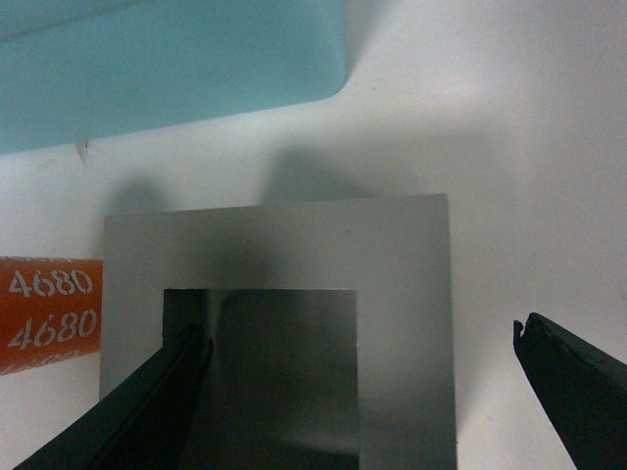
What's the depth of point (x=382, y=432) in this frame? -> ~3 in.
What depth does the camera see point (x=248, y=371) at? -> ~4 in.
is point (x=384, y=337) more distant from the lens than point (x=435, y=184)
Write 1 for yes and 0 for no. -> 0
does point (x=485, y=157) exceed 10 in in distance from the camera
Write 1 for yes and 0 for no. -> 0
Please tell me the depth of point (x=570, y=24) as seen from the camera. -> ~6 in.
